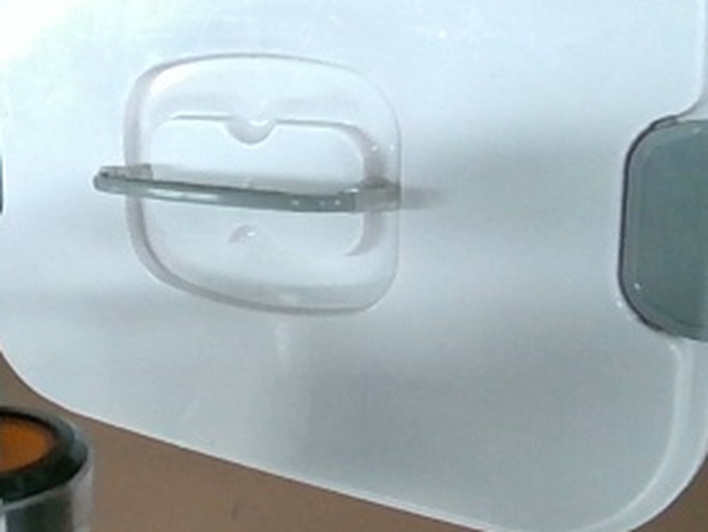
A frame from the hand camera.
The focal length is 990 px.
> From the camera, how far is the point at (x=402, y=287), in inches? Answer in a sentence.
I'd estimate 14.1 in.
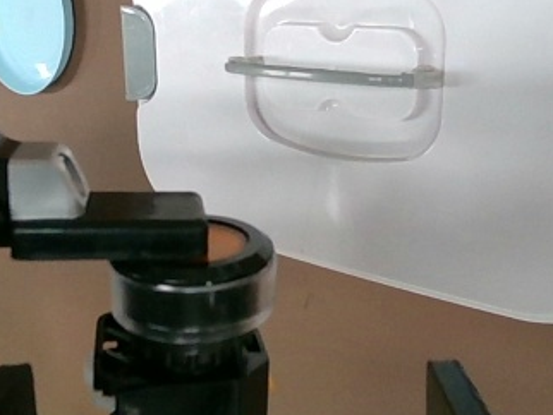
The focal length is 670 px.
> From the camera, how far is the point at (x=138, y=36), in inches? Answer in a sentence.
I'd estimate 17.0 in.
